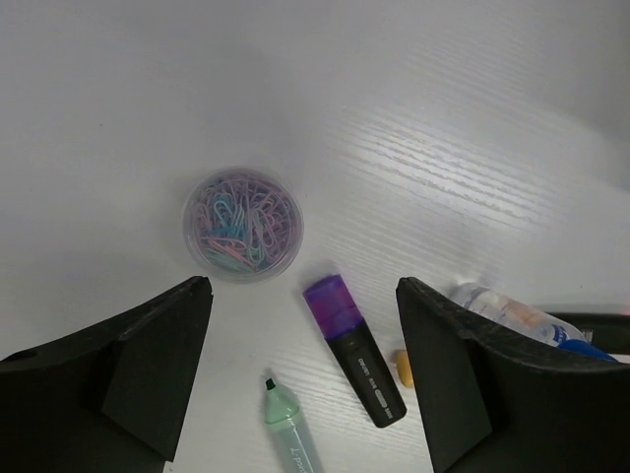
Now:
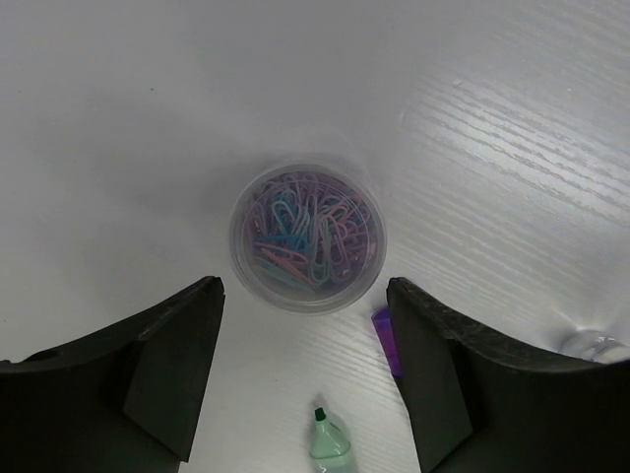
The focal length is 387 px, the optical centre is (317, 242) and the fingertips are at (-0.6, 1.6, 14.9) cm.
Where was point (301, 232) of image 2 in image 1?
[238, 224]
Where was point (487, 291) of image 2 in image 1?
[389, 262]
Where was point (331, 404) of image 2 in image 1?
[278, 375]
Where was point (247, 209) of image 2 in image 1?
[194, 210]
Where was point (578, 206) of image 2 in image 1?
[443, 190]
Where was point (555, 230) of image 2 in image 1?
[430, 209]
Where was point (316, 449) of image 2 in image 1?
[269, 415]
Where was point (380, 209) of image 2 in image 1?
[299, 204]
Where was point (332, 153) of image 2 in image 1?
[259, 162]
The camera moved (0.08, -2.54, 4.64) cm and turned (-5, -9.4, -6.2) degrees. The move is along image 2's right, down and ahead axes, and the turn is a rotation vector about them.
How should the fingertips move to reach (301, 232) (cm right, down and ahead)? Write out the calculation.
Same point in image 1: (238, 224)
Lens distortion: small
Without the rotation = (238, 224) rotated by (5, 9.4, 6.2) degrees = (306, 186)
Shift in y = 186 - 232 = -46 px
Pixels from centre = 186 - 242 = -56 px
Depth = (focal length · move down - pixels from centre · move ahead) / shift = (387 · (-2.54) - (-56) · 4.64) / (-46) = (-982.98 - (-259.84)) / (-46) = -723.14 / (-46) = 15.7 cm
Right of the camera = (x - centre x) · depth / focal length = (301 - 317) · 15.7 / 387 = -0.6 cm
Down from the camera = (y - centre y) · depth / focal length = (232 - 242) · 15.7 / 387 = -0.4 cm
Offset = (right, down, depth) - fingertips = (-0.6, -0.4, 15.7) - (-0.6, 1.6, 14.9) = (0.0, -2.0, 0.8) cm
Between the fingers? no
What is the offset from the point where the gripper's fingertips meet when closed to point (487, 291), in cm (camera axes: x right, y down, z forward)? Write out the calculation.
Same point in image 1: (389, 262)
Lens distortion: small
Without the rotation = (389, 262) rotated by (5, 9.4, 6.2) degrees = (456, 240)
Shift in y = 240 - 291 = -51 px
Pixels from centre = 240 - 242 = -2 px
Depth = (focal length · move down - pixels from centre · move ahead) / shift = (387 · (-2.54) - (-2) · 4.64) / (-51) = (-982.98 - (-9.28)) / (-51) = -973.7 / (-51) = 19.1 cm
Right of the camera = (x - centre x) · depth / focal length = (487 - 317) · 19.1 / 387 = 8.4 cm
Down from the camera = (y - centre y) · depth / focal length = (291 - 242) · 19.1 / 387 = 2.4 cm
Offset = (right, down, depth) - fingertips = (8.4, 2.4, 19.1) - (-0.6, 1.6, 14.9) = (9.0, 0.8, 4.2) cm
Between the fingers? no
